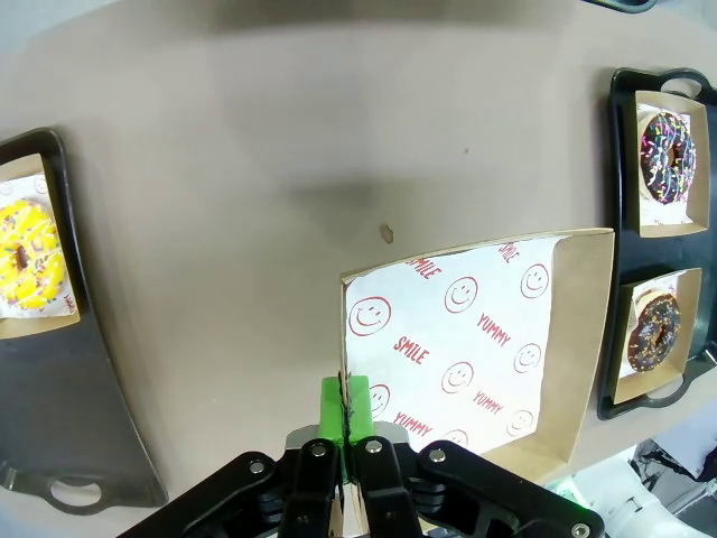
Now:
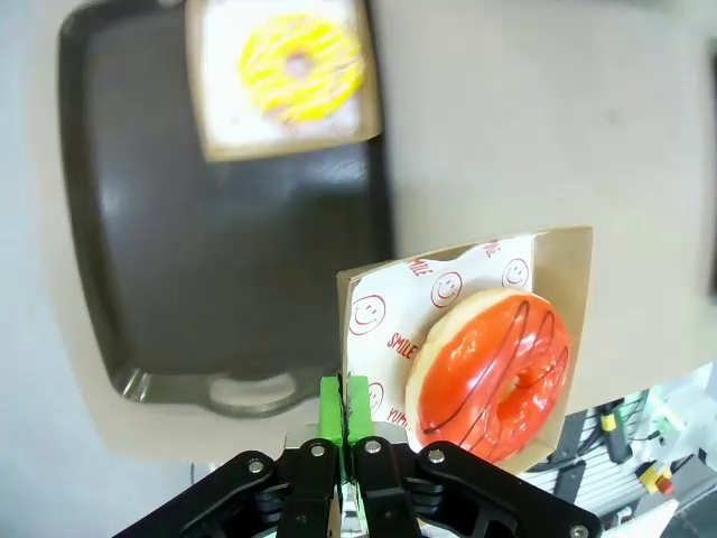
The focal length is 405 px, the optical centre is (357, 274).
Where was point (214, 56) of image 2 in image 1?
out of view
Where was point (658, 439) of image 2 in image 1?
hidden
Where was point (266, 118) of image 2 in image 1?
[8, 306]
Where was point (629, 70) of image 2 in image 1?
[417, 160]
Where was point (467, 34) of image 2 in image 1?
[174, 177]
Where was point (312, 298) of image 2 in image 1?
[92, 432]
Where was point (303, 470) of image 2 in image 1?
on the gripper
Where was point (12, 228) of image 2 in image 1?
out of view
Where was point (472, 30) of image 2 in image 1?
[179, 171]
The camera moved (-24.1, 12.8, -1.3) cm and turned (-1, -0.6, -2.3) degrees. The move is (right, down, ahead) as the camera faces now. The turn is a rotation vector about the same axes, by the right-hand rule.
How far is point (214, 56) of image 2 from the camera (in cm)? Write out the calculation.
In image 1: out of view, so can't triangulate
Estimated depth ≈ 26.5 cm
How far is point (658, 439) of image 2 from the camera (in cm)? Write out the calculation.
In image 1: hidden, so can't triangulate
Estimated depth ≈ 65.7 cm
